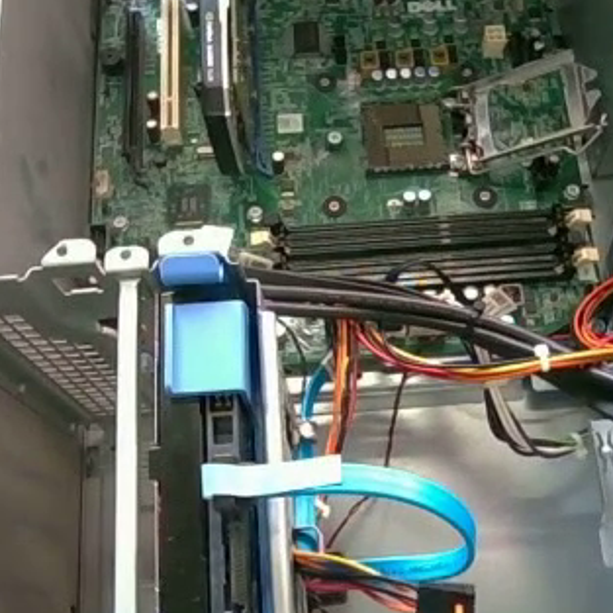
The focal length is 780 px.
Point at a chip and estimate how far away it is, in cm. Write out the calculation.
Position in the image: (402, 134)
Edges: (363, 138), (443, 138)
Size in the image = 443 - 363 = 80 px
Actual size: about 4.1 cm
Depth = focal length * actual size / size in the image = 780 * 4.1 / 80 = 40.0 cm
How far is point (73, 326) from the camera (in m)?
0.254
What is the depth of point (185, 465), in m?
0.205
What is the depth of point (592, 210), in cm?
39.2
